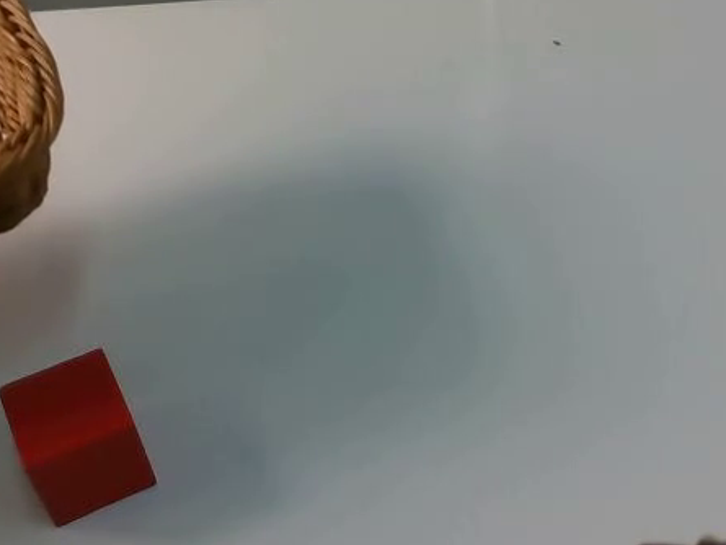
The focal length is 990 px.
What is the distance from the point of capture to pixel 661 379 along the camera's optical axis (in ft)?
1.585

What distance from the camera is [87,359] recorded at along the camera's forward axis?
0.437 metres

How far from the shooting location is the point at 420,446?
0.462 metres

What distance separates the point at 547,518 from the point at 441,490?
4.7 cm

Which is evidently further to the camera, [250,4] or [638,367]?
[250,4]

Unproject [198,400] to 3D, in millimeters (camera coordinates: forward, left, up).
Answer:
(487, 82, -64)

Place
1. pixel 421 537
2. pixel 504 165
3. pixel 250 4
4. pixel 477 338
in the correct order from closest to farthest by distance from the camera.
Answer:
pixel 421 537
pixel 477 338
pixel 504 165
pixel 250 4

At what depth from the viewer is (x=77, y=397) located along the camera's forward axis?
420mm

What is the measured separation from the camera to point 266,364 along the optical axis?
50.2cm

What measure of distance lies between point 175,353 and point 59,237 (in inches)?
4.81

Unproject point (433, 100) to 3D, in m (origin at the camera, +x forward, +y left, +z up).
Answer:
(0.652, -0.045, 0.110)

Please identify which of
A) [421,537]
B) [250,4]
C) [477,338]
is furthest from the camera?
[250,4]

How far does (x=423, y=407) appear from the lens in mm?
478

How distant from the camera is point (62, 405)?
1.370 feet

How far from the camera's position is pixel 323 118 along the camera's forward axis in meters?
0.645

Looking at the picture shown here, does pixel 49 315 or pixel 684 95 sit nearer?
pixel 49 315

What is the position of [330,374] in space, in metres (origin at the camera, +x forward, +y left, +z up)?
(0.496, 0.016, -0.051)

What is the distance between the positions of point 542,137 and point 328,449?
25.8 cm

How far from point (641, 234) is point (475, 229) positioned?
0.292 feet

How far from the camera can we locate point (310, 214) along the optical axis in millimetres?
581

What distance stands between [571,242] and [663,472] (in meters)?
0.151

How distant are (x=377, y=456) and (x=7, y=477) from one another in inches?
6.92

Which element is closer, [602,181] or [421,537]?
[421,537]
